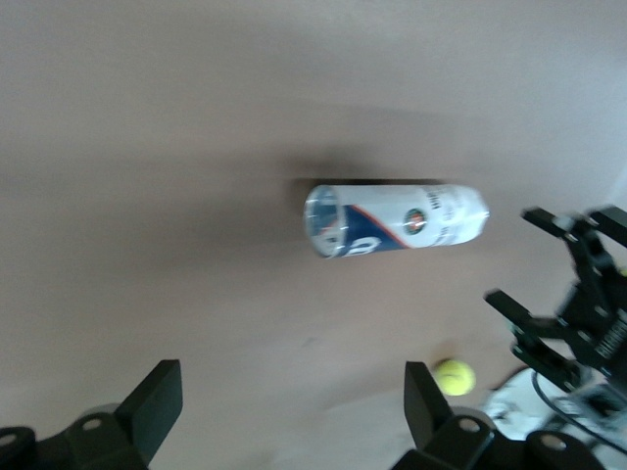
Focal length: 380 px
- From this vantage point, how far off is the point at (507, 95)? Give it in centimeters.
- About 46.7 centimetres
- Depth of the point at (166, 192) from the viewer? Give it in centimeters.
- About 34.6 centimetres
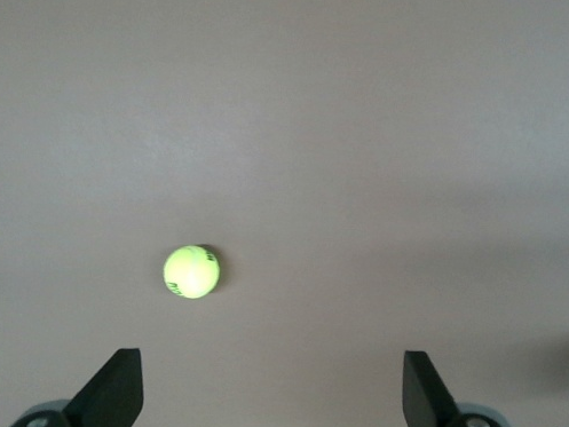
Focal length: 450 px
- From this vantage point, how far off is the point at (153, 230)? Give it in centimeters.
- About 61.5 centimetres
- Depth of the point at (521, 412) from the viewer? Give it in centimeters.
- About 60.5 centimetres
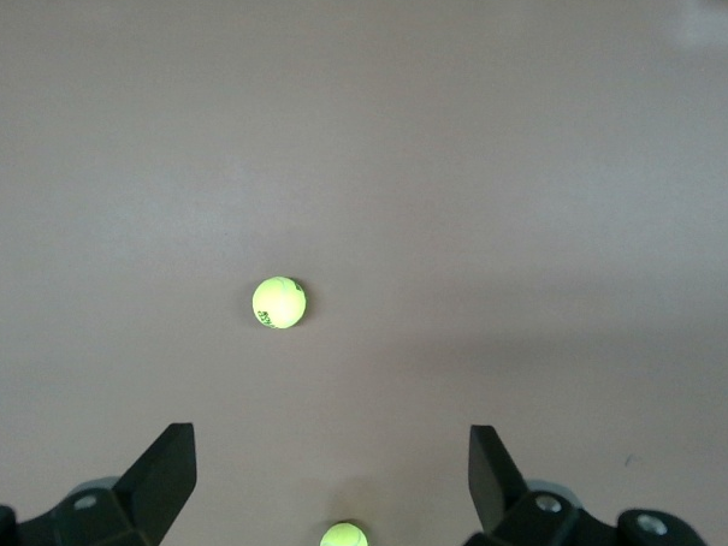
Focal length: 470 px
- From this vantage point, how far off is the point at (643, 330)? Give it in centimeters.
- About 65.6 centimetres
- Depth of the point at (536, 367) from the viewer? Give it in centimeters.
- About 65.7 centimetres
